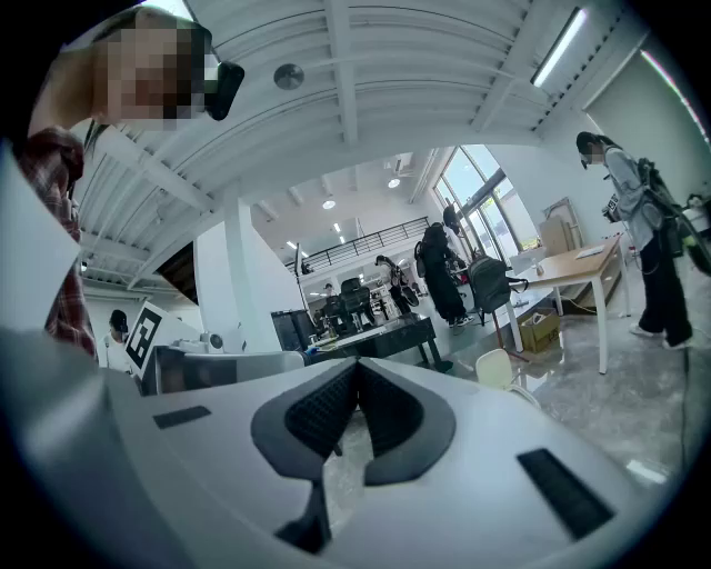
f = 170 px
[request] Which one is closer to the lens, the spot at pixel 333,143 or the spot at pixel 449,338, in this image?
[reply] The spot at pixel 333,143
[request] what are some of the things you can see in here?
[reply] people, tables, a backpack, a cardboard box, windows
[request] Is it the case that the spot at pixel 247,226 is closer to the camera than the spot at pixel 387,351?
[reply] No
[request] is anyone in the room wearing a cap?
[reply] yes, someone is
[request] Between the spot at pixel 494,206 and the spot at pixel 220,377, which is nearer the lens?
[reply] The spot at pixel 220,377
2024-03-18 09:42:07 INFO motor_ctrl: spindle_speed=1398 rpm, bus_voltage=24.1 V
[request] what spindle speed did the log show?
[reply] 1398 rpm
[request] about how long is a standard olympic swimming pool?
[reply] an olympic swimming pool is 50 meters long.
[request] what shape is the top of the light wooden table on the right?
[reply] rectangular
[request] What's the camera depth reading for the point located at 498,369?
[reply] Approx. 0.68 m
